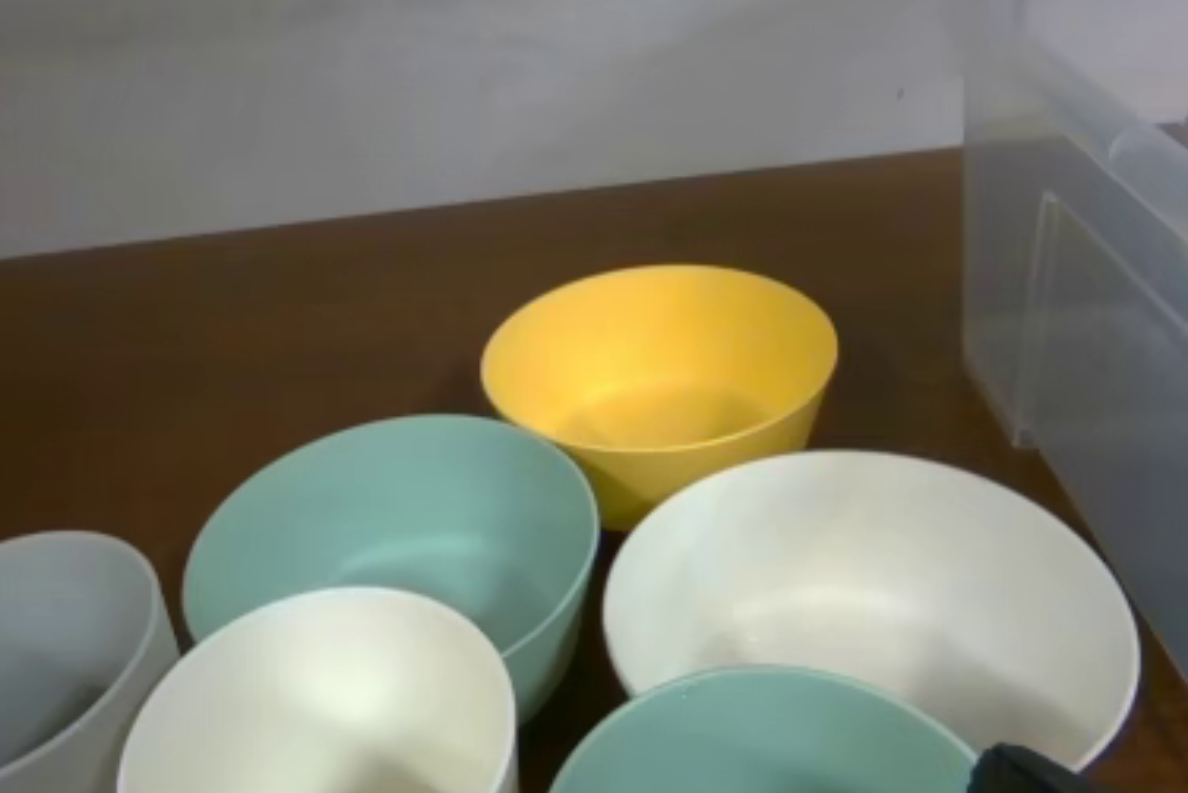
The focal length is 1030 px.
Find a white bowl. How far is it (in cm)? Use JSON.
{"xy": [864, 567], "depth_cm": 29.5}
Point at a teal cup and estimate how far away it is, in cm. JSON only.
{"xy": [434, 503], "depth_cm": 34.6}
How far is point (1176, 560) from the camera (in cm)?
25.9
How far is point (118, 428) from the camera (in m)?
0.46
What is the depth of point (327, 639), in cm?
22.4
